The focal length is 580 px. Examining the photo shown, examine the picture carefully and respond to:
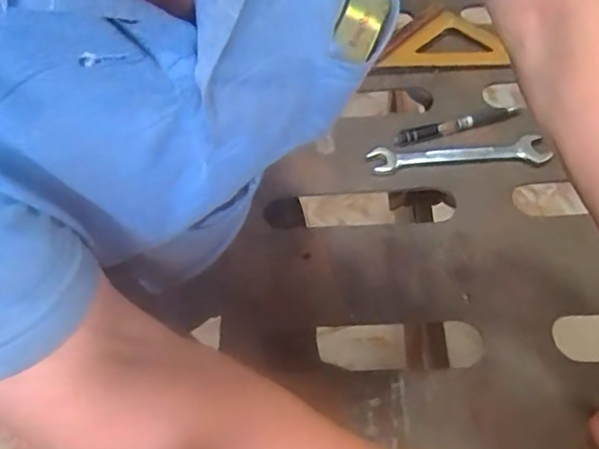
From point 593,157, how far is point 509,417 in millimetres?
219

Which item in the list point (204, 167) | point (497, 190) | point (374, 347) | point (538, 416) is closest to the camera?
point (204, 167)

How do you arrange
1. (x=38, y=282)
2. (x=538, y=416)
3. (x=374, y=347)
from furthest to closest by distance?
(x=374, y=347) → (x=538, y=416) → (x=38, y=282)

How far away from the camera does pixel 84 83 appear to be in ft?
0.737

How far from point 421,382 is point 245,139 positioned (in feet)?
0.891

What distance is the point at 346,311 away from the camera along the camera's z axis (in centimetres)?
53.2

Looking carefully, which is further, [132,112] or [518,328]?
[518,328]

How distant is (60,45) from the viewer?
20.9 cm

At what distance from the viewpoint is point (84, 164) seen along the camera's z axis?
0.251m

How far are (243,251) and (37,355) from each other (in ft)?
1.076

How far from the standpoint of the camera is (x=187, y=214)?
0.330 m

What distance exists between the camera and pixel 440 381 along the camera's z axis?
47.7 cm

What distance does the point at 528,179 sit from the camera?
58.9 cm

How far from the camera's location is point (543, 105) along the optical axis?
0.372 metres

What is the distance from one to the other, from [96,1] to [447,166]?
455 millimetres

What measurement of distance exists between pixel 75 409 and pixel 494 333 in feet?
1.180

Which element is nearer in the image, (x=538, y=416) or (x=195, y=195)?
(x=195, y=195)

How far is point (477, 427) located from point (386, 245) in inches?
7.02

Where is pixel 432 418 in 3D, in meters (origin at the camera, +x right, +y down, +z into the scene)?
(0.106, 0.155, 0.460)

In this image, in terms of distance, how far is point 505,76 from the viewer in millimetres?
639

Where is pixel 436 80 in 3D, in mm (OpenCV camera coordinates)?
(159, -167, 667)

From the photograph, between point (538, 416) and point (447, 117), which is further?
point (447, 117)

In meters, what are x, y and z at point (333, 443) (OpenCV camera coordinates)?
(0.018, 0.116, 0.307)
